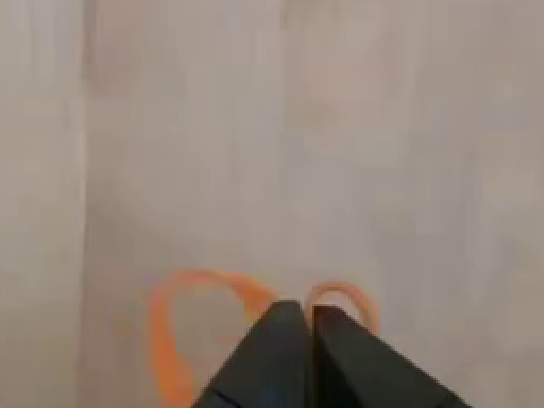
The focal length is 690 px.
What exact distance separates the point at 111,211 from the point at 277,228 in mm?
40

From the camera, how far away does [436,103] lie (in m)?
0.177

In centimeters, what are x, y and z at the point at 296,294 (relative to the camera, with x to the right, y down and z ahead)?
(0.6, 2.2, 16.6)

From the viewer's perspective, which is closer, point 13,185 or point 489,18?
point 13,185

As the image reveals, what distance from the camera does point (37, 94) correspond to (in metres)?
0.164

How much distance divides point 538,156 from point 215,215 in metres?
0.084

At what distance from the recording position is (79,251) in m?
0.160

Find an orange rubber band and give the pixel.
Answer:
[200,332]

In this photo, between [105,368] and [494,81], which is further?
[494,81]

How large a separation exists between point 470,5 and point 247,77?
62 millimetres

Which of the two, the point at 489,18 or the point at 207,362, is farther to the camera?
the point at 489,18

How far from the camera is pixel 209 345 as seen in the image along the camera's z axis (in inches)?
6.35

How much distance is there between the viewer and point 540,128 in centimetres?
17.9

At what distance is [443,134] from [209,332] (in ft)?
0.250

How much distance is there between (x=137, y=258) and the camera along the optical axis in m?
0.162

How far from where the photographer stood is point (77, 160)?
0.536 feet

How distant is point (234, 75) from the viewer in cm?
17.1

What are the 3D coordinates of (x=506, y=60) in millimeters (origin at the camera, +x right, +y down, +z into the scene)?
(60, -37, 181)
